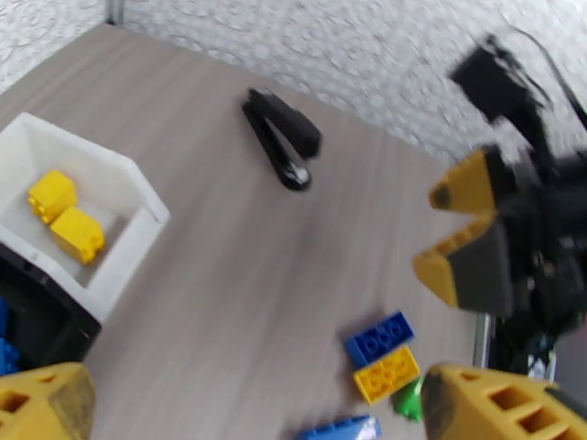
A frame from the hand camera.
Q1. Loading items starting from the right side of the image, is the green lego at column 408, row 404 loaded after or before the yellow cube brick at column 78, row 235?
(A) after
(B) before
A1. B

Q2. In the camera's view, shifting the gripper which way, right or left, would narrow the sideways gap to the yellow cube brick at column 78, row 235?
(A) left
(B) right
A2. A

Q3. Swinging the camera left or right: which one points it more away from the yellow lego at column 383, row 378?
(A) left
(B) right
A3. A

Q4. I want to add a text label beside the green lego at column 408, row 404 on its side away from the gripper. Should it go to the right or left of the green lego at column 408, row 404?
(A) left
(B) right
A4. B

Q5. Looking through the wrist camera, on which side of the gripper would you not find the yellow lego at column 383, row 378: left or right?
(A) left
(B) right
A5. A

